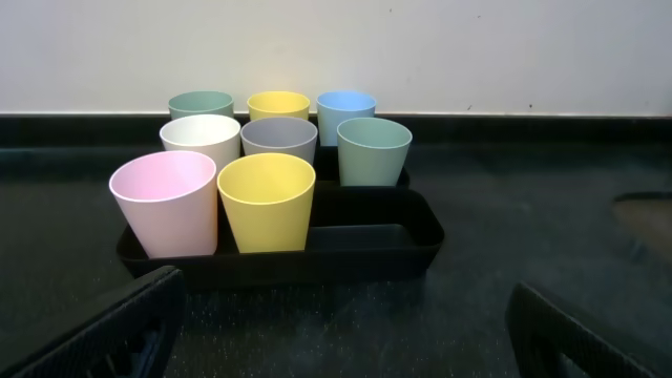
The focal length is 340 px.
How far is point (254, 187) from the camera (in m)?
0.293
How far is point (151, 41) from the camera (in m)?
0.421
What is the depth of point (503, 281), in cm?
29.7
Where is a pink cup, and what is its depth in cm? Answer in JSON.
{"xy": [162, 185], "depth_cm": 28.5}
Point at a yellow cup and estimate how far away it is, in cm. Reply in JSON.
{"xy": [267, 180], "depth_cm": 29.7}
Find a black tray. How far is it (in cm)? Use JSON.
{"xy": [374, 231], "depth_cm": 34.1}
